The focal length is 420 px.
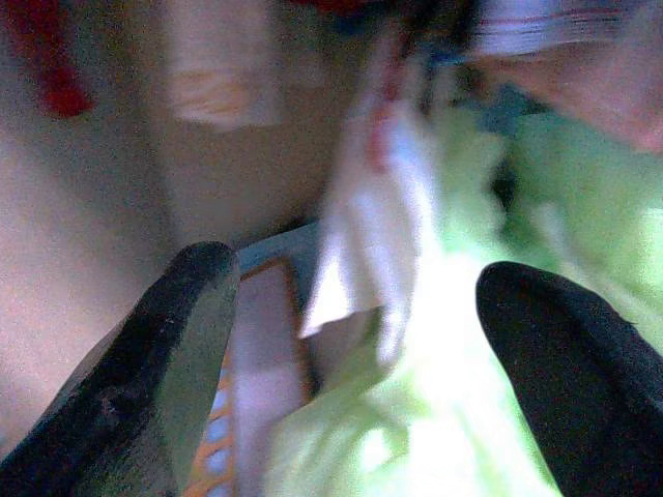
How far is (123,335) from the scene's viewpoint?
0.209 feet

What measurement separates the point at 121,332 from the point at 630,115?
0.612 feet

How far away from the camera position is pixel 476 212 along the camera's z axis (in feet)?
0.860

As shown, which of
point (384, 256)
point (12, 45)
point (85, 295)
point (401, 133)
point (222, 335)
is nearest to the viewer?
point (222, 335)

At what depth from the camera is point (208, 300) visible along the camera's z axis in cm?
7.8

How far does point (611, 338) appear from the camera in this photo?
0.064m

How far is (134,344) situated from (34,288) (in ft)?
1.196

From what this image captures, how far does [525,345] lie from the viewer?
85 mm

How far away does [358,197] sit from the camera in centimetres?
20.9

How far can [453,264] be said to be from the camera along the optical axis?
9.77 inches

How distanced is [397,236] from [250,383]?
391 millimetres

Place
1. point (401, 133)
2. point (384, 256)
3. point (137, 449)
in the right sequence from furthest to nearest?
point (384, 256) → point (401, 133) → point (137, 449)

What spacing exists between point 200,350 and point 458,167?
0.256m

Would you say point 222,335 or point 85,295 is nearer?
point 222,335

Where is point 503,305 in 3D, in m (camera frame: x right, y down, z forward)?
(0.038, 0.012, 0.094)

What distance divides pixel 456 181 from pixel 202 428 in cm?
23.9

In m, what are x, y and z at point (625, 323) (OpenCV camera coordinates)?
(0.048, 0.012, 0.068)

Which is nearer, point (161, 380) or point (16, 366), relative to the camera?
point (161, 380)

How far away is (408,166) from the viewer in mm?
191

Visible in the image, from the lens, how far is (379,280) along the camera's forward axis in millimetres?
245

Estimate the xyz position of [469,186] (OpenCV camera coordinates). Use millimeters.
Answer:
(88, -42, 275)

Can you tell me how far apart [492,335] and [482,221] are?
0.177m
